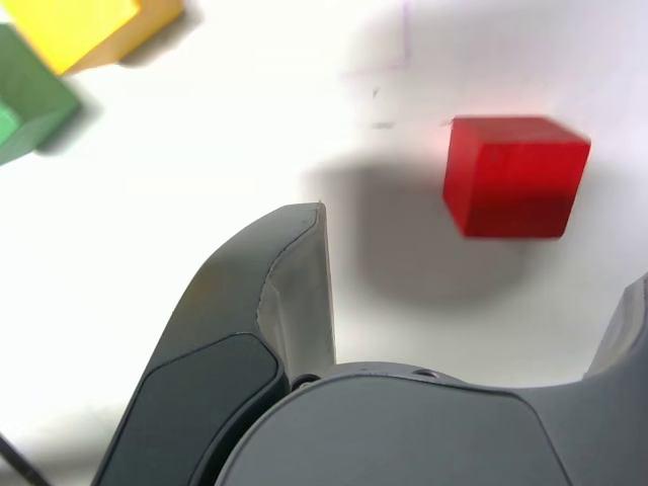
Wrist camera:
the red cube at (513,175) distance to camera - 5.7 inches
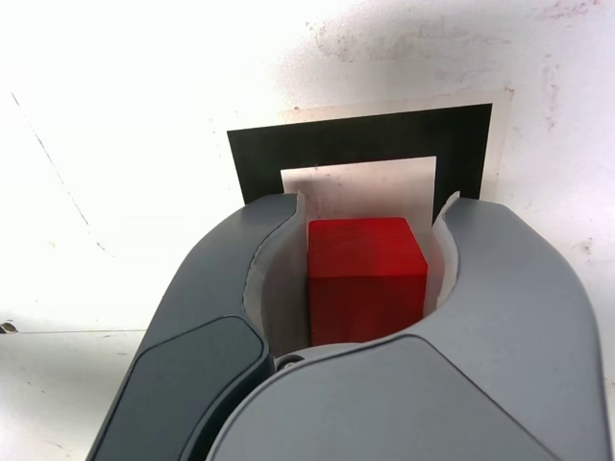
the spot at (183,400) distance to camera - 2.4 inches
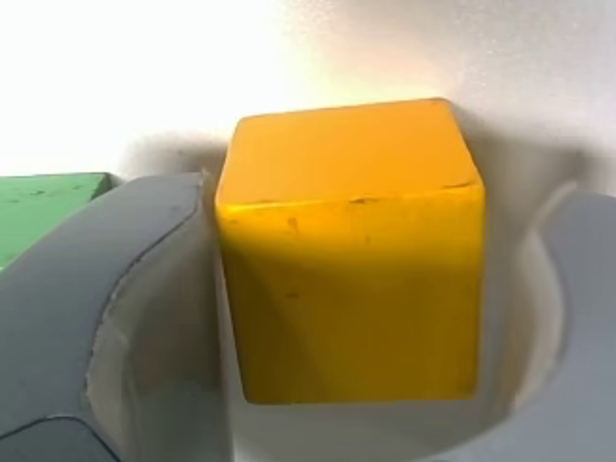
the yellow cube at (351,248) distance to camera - 4.4 inches
